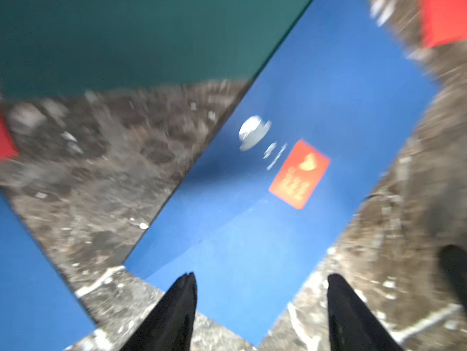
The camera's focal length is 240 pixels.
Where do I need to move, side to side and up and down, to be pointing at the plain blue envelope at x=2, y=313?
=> Left by 0.152 m / down by 0.059 m
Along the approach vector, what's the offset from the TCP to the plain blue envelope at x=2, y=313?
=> Around 0.024 m
